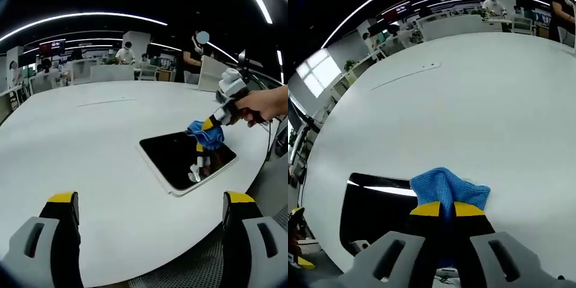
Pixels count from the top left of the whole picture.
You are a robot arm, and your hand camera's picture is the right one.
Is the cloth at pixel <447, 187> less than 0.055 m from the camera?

no

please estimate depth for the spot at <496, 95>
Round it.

0.20 m

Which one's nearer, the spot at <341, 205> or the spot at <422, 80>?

the spot at <341, 205>

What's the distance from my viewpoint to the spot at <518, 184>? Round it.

0.12 m

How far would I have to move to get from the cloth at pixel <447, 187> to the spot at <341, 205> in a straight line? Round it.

0.24 m

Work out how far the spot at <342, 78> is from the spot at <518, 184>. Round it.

4.73 m

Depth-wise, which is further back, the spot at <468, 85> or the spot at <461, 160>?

the spot at <468, 85>

